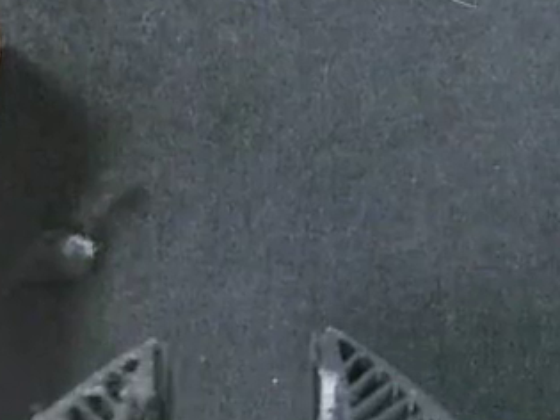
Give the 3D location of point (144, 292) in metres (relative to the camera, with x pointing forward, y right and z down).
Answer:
(0.193, -0.033, 0.020)

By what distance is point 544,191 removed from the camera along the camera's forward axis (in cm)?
21.1

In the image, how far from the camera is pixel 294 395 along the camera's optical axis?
18.9 cm

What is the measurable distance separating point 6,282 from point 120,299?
0.028m

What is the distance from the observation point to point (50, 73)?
0.209 metres

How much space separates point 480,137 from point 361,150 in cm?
3.2

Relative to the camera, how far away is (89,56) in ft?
0.693

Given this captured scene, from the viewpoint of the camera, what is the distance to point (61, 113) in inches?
8.09

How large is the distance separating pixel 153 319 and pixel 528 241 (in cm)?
9.6

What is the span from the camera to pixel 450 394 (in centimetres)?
19.2

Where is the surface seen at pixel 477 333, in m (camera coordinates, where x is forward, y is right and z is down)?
(0.198, 0.048, 0.030)

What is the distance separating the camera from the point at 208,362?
0.620 ft

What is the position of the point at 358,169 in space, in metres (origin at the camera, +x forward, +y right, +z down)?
(0.208, 0.020, -0.010)

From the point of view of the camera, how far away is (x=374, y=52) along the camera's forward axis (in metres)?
0.219

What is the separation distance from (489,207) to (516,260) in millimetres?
15

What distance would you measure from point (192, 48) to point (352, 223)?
6.3 cm

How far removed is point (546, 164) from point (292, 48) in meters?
0.073

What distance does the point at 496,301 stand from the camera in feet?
0.658
